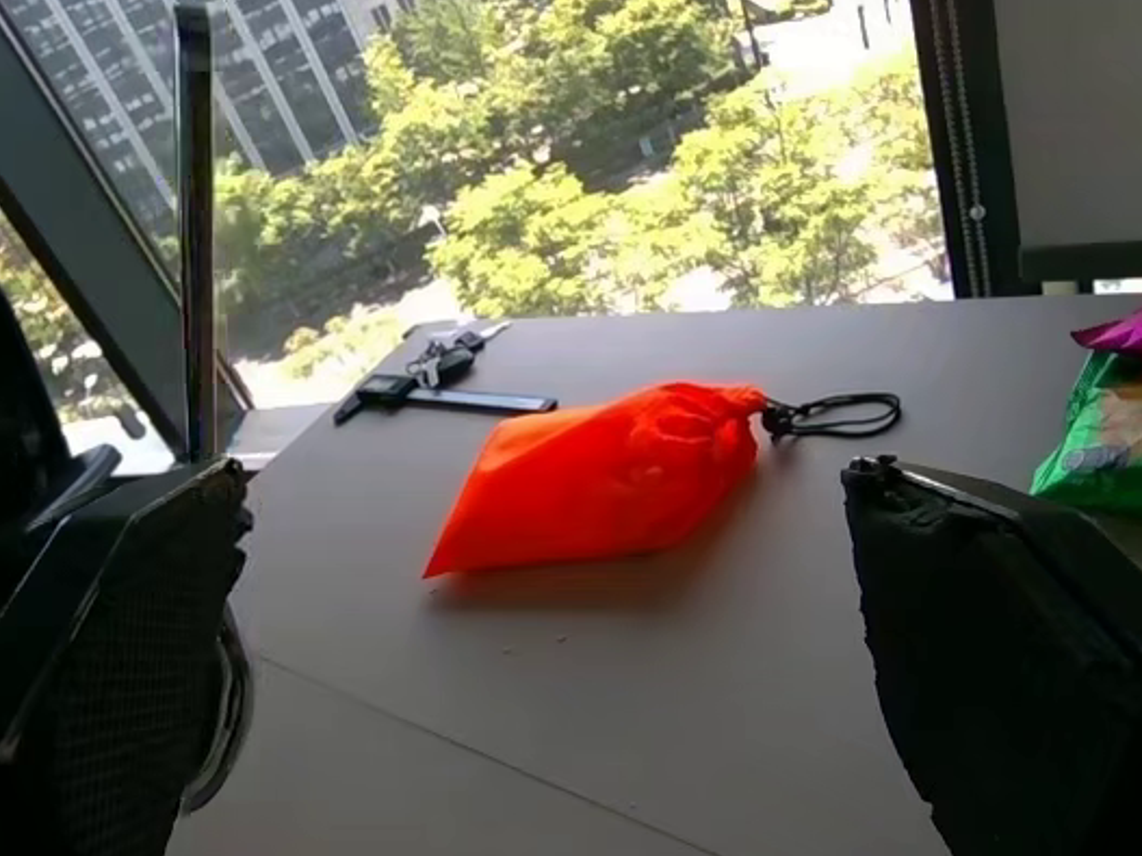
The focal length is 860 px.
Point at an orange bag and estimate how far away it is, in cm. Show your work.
Location: (612, 475)
Edge pixels: (447, 516), (899, 410)
Apparent size = √((899 - 447)² + (516 - 410)²) = 464 px
Physical size ≈ 26.7 cm
Distance = focal length × physical size / apparent size = 860 × 26.7 / 464 = 49.5 cm
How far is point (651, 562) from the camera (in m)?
0.468
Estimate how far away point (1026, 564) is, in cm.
7.0
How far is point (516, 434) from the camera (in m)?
0.539
